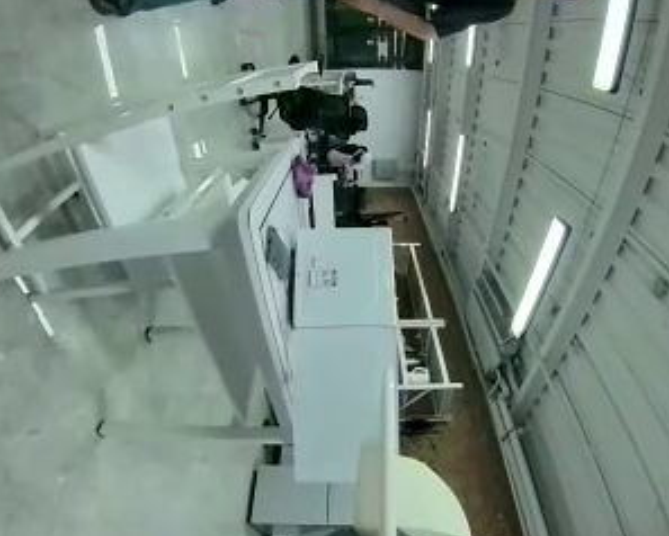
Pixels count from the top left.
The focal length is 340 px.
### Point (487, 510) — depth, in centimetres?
260.4 centimetres

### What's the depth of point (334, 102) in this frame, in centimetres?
353.2 centimetres

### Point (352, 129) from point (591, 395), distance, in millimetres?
3371 millimetres

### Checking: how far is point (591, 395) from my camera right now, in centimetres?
227.0 centimetres

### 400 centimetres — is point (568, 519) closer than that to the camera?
yes

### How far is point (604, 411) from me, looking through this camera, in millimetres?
2071 millimetres

